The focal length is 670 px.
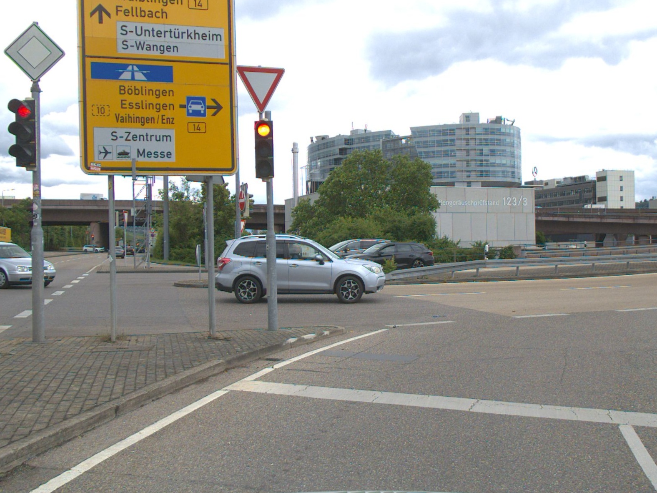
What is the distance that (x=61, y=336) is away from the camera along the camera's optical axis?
11.5 metres

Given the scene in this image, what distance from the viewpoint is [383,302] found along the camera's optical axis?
1738cm

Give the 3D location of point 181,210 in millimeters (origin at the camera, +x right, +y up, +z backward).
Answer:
(-13970, 3212, -64412)

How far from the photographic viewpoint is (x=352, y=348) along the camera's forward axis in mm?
9769

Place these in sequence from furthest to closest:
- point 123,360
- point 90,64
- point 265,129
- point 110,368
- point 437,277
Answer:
1. point 437,277
2. point 265,129
3. point 90,64
4. point 123,360
5. point 110,368

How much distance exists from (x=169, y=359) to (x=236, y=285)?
9408 mm

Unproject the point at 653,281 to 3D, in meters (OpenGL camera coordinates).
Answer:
(11.90, -1.22, -24.27)

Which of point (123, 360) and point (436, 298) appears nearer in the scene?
point (123, 360)

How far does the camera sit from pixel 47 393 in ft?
20.6

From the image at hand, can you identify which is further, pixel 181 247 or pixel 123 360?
pixel 181 247

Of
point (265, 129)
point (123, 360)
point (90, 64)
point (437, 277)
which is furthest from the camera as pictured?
point (437, 277)

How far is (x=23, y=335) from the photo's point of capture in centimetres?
1164

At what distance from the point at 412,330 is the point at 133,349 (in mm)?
5087

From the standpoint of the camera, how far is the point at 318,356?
9063mm

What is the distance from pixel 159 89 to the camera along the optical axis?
10.1m

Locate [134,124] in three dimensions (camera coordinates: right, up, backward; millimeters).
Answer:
(-2858, 1718, -10008)

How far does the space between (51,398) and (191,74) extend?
5584 millimetres

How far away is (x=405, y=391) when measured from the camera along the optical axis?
6809mm

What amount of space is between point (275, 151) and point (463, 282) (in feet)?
51.2

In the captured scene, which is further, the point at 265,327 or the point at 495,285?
the point at 495,285

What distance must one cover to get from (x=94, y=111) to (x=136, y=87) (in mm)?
683

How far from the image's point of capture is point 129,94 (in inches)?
469

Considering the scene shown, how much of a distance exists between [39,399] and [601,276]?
84.1 ft
